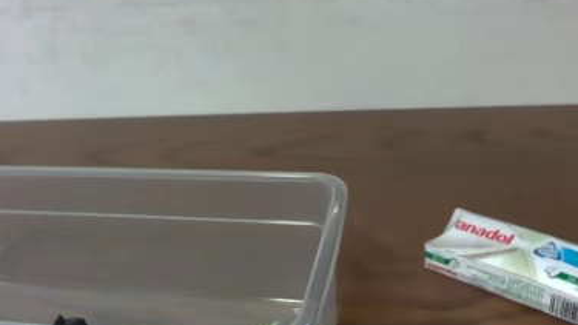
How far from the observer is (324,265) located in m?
0.228

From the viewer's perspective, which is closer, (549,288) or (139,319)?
(549,288)

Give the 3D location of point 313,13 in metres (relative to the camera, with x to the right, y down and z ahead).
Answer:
(0.029, -0.165, 0.557)

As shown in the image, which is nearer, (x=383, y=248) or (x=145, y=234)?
(x=145, y=234)

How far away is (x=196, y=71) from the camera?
60.9 centimetres

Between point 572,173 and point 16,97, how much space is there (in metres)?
0.649

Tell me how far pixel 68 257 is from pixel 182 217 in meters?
0.101

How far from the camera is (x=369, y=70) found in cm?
57.8

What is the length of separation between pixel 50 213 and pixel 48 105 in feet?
1.176

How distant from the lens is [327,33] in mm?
566

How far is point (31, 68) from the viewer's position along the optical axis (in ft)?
2.107

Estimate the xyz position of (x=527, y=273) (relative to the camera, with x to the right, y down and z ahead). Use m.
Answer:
(0.149, 0.069, 0.295)

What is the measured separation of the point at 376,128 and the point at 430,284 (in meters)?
0.257

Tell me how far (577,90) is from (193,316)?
0.493 m

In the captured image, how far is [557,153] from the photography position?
47.1cm

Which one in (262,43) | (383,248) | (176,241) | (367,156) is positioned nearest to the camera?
(176,241)

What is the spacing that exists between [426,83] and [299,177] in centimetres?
33.9

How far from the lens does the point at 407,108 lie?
598 millimetres

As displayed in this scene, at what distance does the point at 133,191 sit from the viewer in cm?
32.6

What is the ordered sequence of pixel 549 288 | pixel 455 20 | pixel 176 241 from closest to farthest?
pixel 549 288 → pixel 176 241 → pixel 455 20

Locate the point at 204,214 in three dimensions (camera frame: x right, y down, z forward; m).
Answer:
(-0.052, 0.033, 0.323)

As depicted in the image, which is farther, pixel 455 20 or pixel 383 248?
pixel 455 20

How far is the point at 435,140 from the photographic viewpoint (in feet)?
1.709
